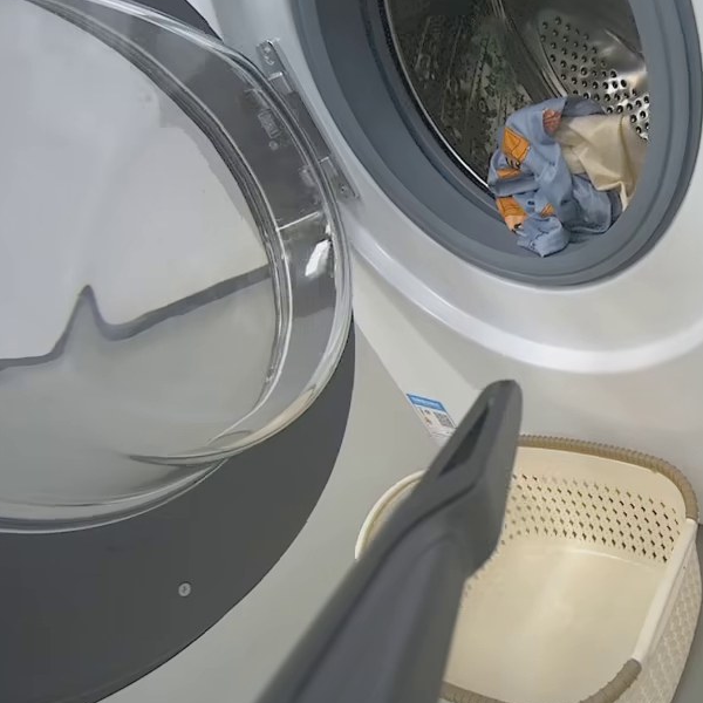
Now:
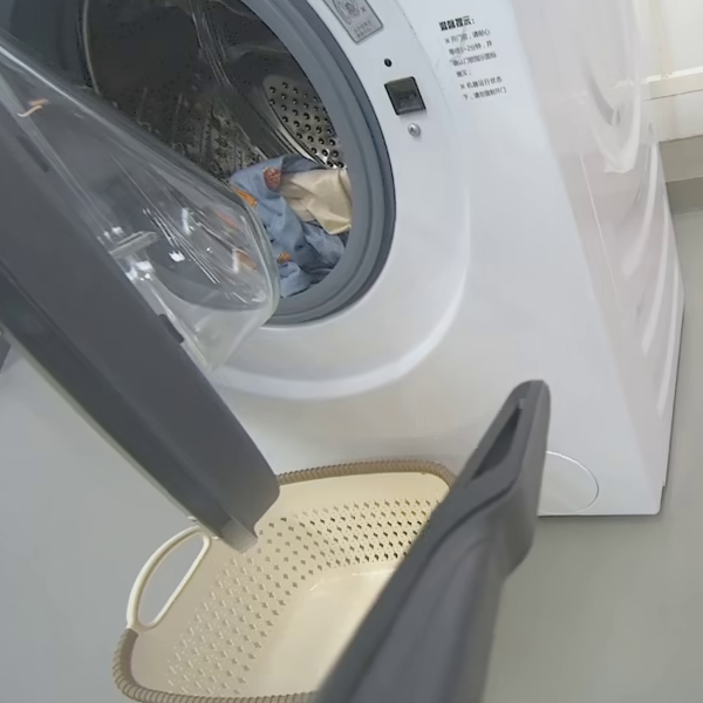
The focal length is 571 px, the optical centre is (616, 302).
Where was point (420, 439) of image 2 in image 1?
[664, 433]
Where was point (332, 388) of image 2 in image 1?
[578, 357]
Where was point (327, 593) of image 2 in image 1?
[538, 558]
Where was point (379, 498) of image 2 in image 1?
[607, 480]
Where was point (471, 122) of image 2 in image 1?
out of view
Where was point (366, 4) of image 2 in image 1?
out of view
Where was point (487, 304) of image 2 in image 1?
out of view
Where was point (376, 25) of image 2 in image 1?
out of view
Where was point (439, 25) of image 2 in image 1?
out of view
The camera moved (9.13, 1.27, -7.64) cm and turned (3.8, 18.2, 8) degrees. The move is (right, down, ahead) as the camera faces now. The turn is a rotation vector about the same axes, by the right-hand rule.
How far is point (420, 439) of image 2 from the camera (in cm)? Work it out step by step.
Same point in image 1: (664, 433)
Lens distortion: small
With the camera's turn undone = (664, 433) rotated by (-3.8, -18.2, -8) degrees = (501, 481)
Parallax in x = 501 − 420 = 81 px
Pixels from centre = 501 − 616 = -115 px
Depth = (focal length × move right − pixels from centre × move ahead) / parallax = (571 × 9.13 − (-115) × (-7.64)) / 81 = (5213.23 − 878.6) / 81 = 4334.63 / 81 = 53.5 cm
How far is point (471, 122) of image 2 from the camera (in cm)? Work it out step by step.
Same point in image 1: out of view, so can't triangulate
Depth by eye ≈ 35.2 cm
